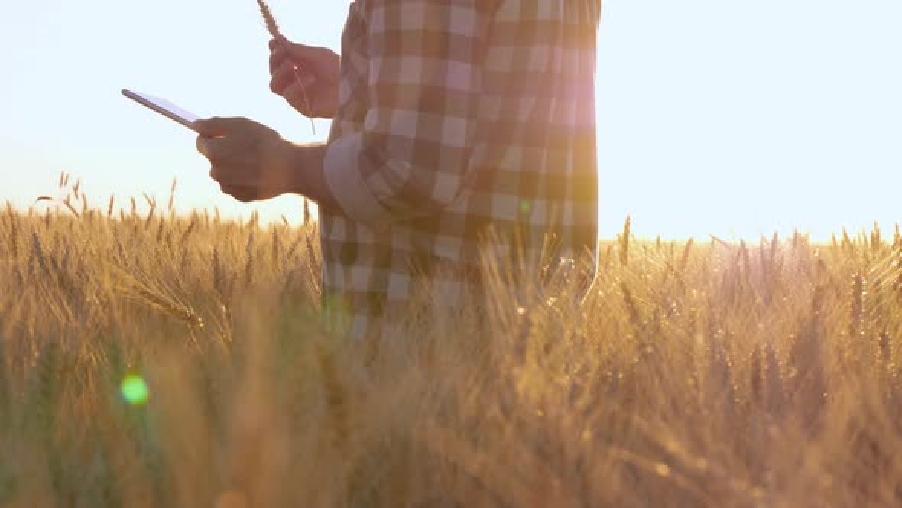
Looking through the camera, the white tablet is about 2.0m away.
